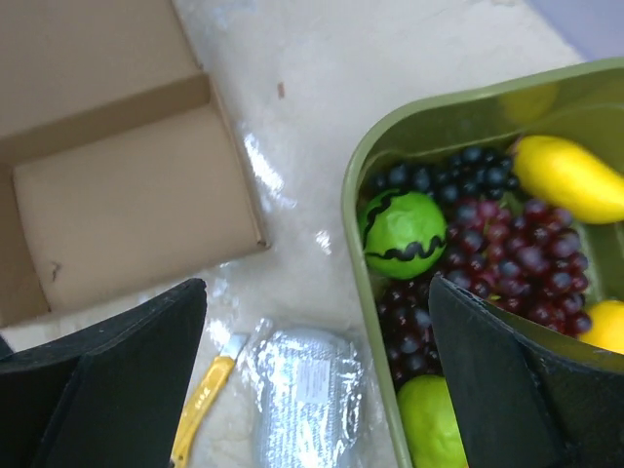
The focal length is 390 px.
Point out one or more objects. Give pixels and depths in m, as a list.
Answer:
- packet (302,400): 0.352 m
- olive tub (353,205): 0.257 m

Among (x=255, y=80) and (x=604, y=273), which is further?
(x=255, y=80)

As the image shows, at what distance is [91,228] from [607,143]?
52.4 cm

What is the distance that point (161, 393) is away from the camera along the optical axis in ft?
0.354

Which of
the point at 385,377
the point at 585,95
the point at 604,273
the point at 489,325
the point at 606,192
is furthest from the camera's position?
the point at 604,273

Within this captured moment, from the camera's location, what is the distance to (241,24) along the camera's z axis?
0.446 metres

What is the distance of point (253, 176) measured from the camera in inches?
16.95

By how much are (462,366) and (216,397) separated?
1.166 ft

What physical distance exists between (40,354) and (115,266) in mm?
385

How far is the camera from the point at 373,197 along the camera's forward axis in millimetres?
348

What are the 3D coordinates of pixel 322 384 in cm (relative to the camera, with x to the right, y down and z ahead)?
(0.2, 13.4, 35.4)

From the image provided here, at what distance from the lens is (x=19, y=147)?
0.400 meters

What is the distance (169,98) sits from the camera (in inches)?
15.79

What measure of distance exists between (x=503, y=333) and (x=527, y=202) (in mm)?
304

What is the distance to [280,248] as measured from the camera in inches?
16.65

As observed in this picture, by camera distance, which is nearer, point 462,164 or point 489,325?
point 489,325

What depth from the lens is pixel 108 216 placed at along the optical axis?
0.427 meters

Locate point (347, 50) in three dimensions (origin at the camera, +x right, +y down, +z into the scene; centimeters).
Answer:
(3.2, -22.0, 44.3)
